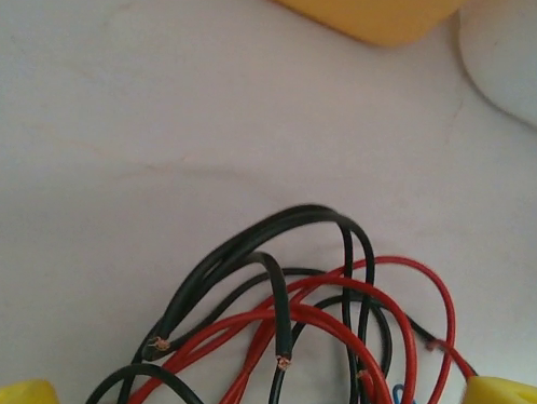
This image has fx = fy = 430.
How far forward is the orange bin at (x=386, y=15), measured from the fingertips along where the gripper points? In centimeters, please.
around 15.1 centimeters

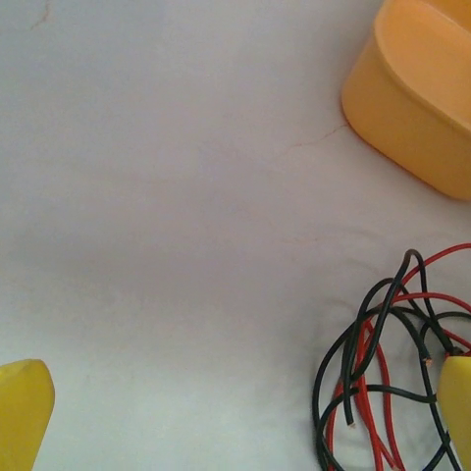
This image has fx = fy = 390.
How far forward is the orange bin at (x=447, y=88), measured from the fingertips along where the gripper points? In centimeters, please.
around 30.6 centimeters

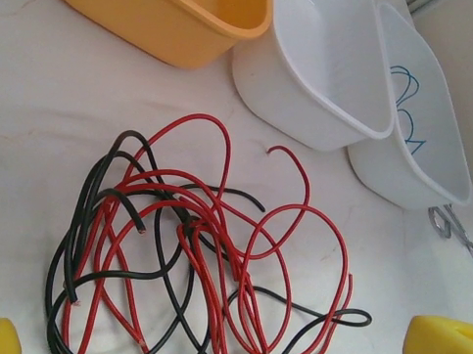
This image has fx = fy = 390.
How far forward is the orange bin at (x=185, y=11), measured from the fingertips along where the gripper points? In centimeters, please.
around 18.6 centimeters

